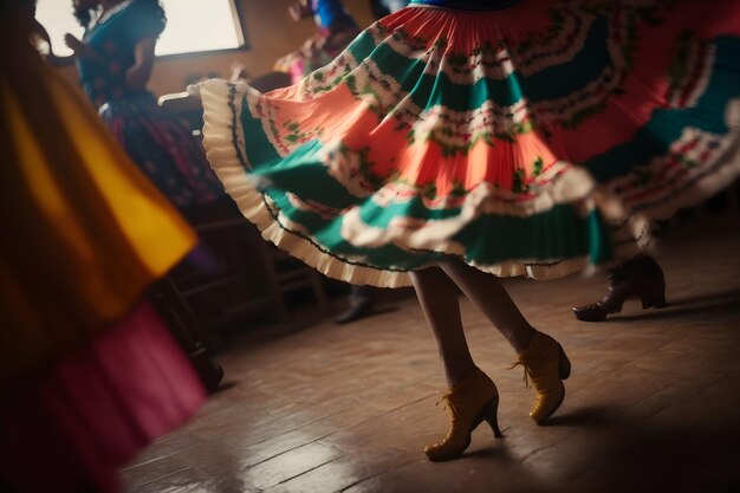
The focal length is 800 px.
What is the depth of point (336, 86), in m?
1.64
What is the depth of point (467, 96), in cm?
150.6
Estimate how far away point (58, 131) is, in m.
1.21
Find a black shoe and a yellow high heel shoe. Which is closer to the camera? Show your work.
Black shoe: at (627, 289), depth ≈ 227.1 cm
Yellow high heel shoe: at (467, 415), depth ≈ 154.1 cm
Depths: 154.1 < 227.1
Closer to the camera: yellow high heel shoe
